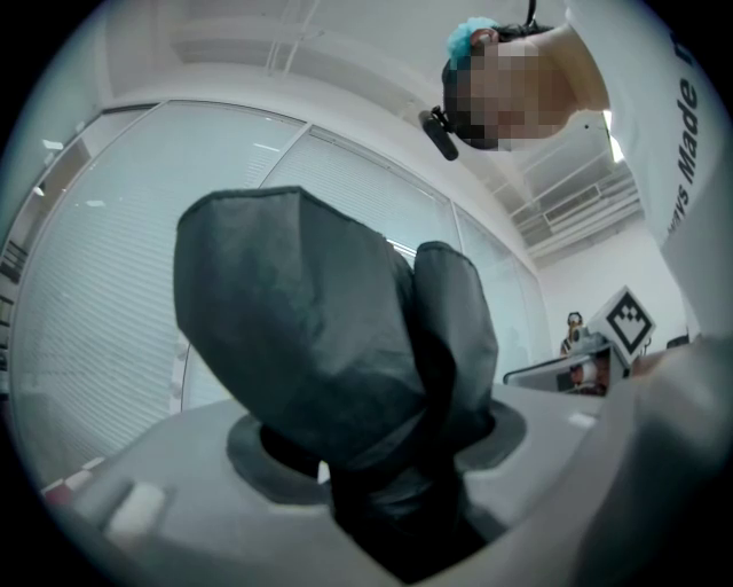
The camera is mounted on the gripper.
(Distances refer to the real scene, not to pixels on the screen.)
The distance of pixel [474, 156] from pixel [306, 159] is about 2386 millimetres.
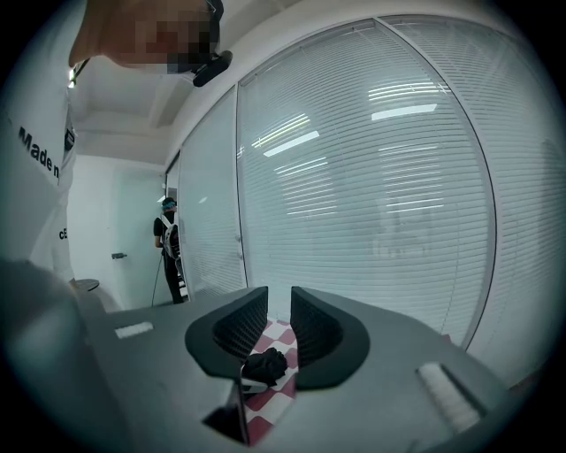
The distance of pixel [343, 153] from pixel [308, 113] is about 268 millimetres.
